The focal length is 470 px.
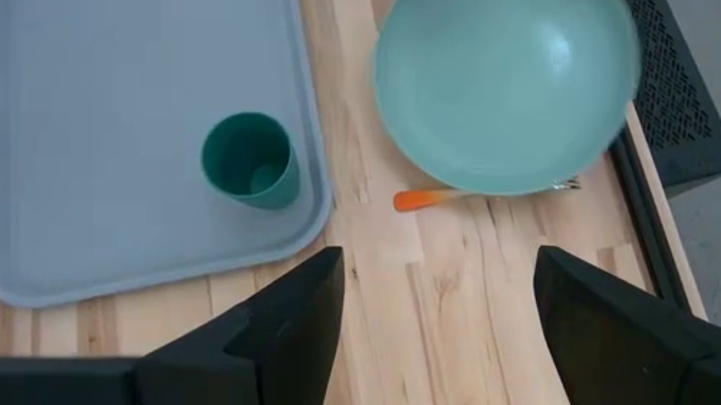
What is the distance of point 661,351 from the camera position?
60 millimetres

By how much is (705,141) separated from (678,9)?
0.961 m

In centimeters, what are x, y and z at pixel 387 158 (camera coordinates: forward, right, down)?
(51.1, 3.0, -4.8)

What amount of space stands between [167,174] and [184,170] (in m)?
0.018

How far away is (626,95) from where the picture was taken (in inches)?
16.53

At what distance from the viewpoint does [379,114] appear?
0.523 metres

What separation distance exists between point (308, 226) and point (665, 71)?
2.439 feet

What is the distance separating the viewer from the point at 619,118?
42.3 centimetres

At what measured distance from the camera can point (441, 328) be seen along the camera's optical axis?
1.530 feet

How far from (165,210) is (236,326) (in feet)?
1.541

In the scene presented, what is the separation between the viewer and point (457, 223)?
0.490 metres

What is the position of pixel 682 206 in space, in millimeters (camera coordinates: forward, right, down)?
(1275, 935, 11)

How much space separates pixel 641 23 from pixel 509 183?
62.4 centimetres

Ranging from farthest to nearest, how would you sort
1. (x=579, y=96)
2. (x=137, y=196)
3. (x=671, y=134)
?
(x=671, y=134) > (x=137, y=196) > (x=579, y=96)

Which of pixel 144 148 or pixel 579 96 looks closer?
pixel 579 96

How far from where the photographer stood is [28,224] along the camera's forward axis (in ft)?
1.647

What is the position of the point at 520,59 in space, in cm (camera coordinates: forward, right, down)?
(46.6, 16.6, -14.8)

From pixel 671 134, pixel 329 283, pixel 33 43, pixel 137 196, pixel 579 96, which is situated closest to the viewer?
pixel 329 283

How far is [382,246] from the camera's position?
1.603ft

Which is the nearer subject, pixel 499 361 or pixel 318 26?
pixel 499 361

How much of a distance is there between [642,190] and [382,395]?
0.343 metres

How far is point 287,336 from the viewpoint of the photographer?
70 millimetres

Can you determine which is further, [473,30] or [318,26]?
[318,26]
